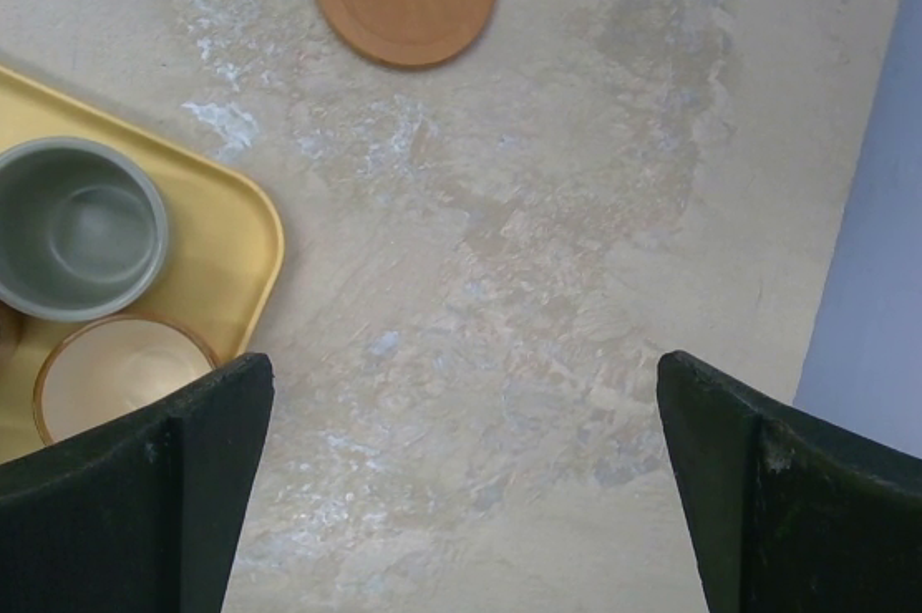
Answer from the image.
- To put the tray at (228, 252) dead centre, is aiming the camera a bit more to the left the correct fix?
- yes
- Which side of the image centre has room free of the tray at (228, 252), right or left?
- right
